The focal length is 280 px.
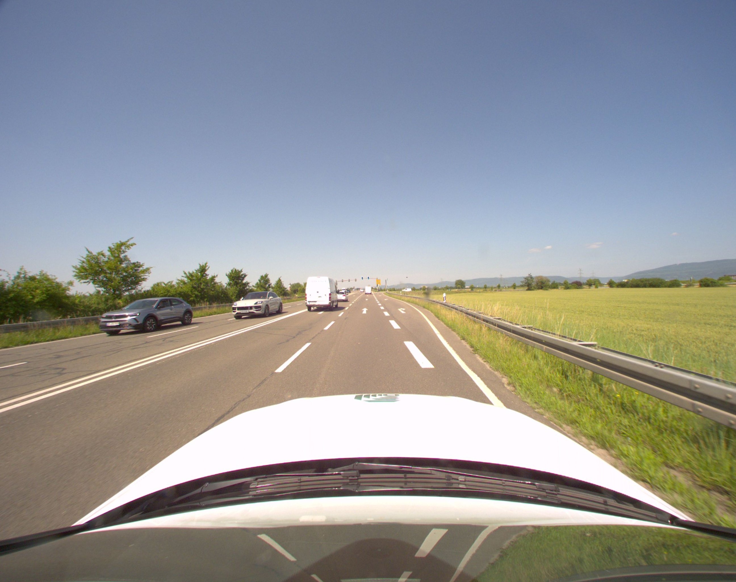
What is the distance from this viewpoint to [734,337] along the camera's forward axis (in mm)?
9723

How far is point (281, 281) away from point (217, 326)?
50.1 m

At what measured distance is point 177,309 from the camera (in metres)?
14.1

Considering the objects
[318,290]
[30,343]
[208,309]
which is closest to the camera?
[30,343]

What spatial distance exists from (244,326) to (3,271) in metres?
12.7

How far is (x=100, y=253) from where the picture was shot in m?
20.5

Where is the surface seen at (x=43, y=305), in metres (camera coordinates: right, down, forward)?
(-17.01, 0.85, 14.21)

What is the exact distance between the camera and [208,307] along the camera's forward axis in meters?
23.1

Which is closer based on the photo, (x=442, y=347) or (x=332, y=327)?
(x=442, y=347)

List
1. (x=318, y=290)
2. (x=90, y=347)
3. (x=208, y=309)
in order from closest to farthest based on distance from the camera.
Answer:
1. (x=90, y=347)
2. (x=318, y=290)
3. (x=208, y=309)

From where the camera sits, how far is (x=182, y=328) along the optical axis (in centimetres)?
1294

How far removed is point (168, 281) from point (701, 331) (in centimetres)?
3752

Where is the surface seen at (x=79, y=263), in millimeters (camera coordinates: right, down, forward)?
(-21549, -1881, 20195)

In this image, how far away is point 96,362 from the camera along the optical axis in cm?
628

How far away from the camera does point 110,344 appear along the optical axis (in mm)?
9037

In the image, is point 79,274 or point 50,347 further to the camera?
point 79,274

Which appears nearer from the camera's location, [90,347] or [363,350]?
[363,350]

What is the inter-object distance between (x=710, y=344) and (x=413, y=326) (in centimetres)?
921

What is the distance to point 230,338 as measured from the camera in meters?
9.11

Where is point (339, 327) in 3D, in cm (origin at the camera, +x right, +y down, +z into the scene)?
(-141, 159, 1157)

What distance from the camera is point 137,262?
2261 centimetres

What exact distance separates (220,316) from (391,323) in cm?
1443

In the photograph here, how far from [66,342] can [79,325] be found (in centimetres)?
293
